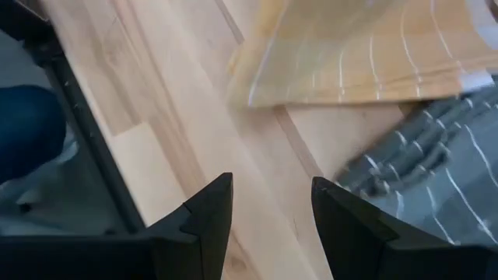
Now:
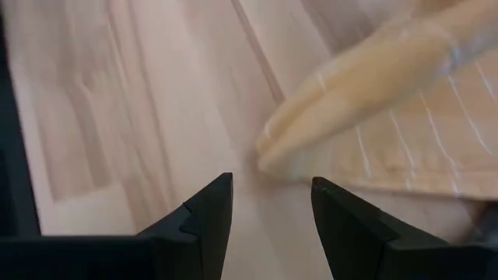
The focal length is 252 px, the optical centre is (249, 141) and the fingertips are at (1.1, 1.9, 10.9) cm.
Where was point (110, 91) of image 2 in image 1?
[128, 63]
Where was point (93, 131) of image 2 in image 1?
[124, 91]
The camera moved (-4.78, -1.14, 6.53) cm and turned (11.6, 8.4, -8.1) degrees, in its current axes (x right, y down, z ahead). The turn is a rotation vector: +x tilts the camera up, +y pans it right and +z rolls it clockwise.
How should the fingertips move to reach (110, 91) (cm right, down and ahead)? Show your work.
In image 1: (128, 63)
Lens distortion: small
Corrected for the turn = (128, 63) rotated by (-11.6, -8.4, 8.1) degrees = (96, 93)
Disparity in x = 96 − 110 = -14 px
Pixels from centre = 96 − 249 = -153 px
Depth = (focal length × move right − pixels from centre × move ahead) ÷ disparity = (252 × (-4.78) − (-153) × 6.53) ÷ (-14) = (-1204.56 − (-999.09)) ÷ (-14) = -205.47 ÷ (-14) = 14.7 cm
Right of the camera = (x − centre x) × depth ÷ focal length = (110 − 249) × 14.7 ÷ 252 = -8.1 cm
Down from the camera = (y − centre y) × depth ÷ focal length = (91 − 141) × 14.7 ÷ 252 = -2.9 cm
Offset = (right, down, depth) − fingertips = (-8.1, -2.9, 14.7) − (1.1, 1.9, 10.9) = (-9.2, -4.8, 3.8) cm
Is that point where the fingertips would close? no
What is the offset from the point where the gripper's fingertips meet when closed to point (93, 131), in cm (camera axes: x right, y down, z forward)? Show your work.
In image 1: (124, 91)
Lens distortion: small
Corrected for the turn = (124, 91) rotated by (-11.6, -8.4, 8.1) degrees = (84, 120)
Disparity in y = 120 − 131 = -11 px
Pixels from centre = 120 − 141 = -21 px
Depth = (focal length × move down − pixels from centre × move ahead) ÷ disparity = (252 × (-1.14) − (-21) × 6.53) ÷ (-11) = (-287.28 − (-137.13)) ÷ (-11) = -150.15 ÷ (-11) = 13.7 cm
Right of the camera = (x − centre x) × depth ÷ focal length = (93 − 249) × 13.7 ÷ 252 = -8.5 cm
Down from the camera = (y − centre y) × depth ÷ focal length = (131 − 141) × 13.7 ÷ 252 = -0.5 cm
Offset = (right, down, depth) − fingertips = (-8.5, -0.5, 13.7) − (1.1, 1.9, 10.9) = (-9.6, -2.4, 2.8) cm
Is that point where the fingertips would close? no
